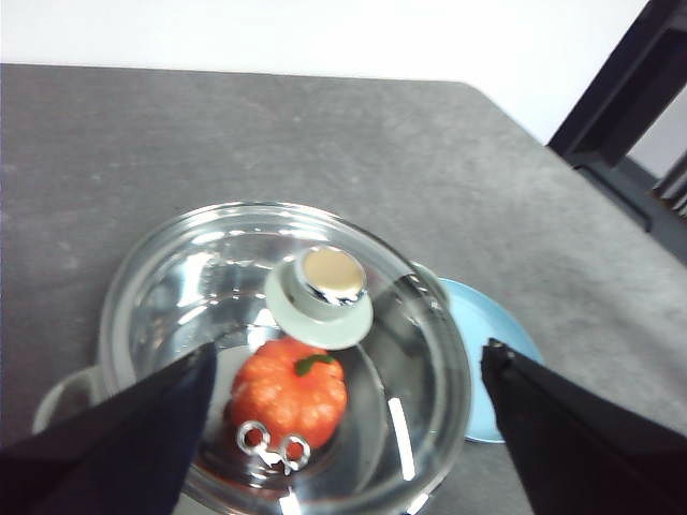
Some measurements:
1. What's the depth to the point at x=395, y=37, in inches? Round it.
36 inches.
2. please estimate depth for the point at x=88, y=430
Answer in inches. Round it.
3 inches.
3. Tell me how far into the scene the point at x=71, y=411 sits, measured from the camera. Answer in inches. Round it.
10 inches.
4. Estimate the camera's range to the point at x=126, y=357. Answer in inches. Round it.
11 inches.
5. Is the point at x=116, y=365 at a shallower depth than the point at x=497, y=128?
Yep.
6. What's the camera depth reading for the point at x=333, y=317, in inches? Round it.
11 inches.
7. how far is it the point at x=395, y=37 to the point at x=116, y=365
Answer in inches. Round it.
33 inches.
